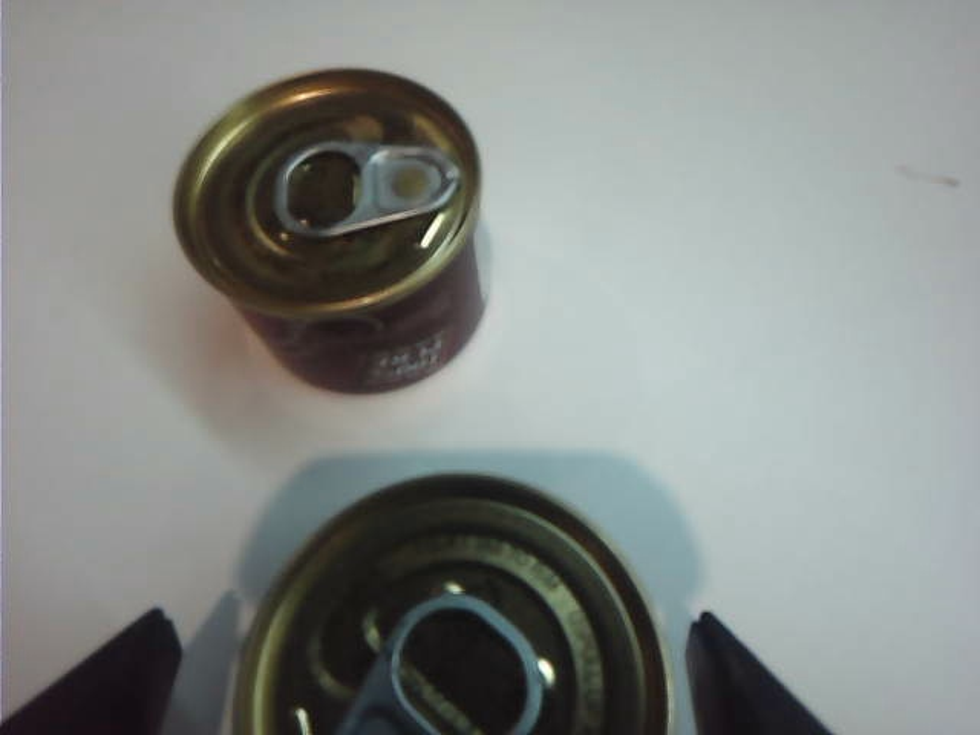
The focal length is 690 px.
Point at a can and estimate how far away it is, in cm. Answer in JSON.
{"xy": [328, 195], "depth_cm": 12.7}
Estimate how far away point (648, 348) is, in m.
0.151
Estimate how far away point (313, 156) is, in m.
0.131
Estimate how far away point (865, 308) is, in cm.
15.2
